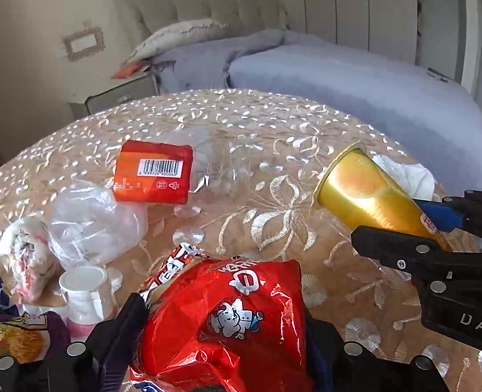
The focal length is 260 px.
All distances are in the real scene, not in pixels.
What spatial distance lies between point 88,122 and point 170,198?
425 mm

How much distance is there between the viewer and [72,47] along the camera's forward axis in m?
1.196

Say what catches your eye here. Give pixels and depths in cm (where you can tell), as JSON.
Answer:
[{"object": "red label", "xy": [153, 172], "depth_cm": 17.1}, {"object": "crumpled red snack bag", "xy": [225, 333], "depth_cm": 7.2}, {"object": "clear plastic bag", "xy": [94, 223]}, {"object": "small white cup", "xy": [85, 295], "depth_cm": 11.1}]

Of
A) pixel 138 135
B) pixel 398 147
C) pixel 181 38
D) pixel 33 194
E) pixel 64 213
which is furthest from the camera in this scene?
pixel 181 38

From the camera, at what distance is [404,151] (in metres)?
0.307

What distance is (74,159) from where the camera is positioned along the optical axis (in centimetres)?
32.8

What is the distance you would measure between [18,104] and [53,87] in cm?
24.8

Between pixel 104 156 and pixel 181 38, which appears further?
pixel 181 38

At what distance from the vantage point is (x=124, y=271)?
171 millimetres

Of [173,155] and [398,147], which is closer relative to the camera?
[173,155]

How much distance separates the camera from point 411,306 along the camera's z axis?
0.453 feet

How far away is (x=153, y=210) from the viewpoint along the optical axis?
22.3cm

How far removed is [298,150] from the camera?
0.301 m

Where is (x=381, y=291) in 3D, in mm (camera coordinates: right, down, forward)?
(99, 61, 152)

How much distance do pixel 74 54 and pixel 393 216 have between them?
182.9 cm

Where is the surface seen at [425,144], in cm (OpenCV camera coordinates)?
(59.3, -18.9, 67.2)

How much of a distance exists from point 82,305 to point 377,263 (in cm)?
19.6

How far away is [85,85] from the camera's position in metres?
1.379
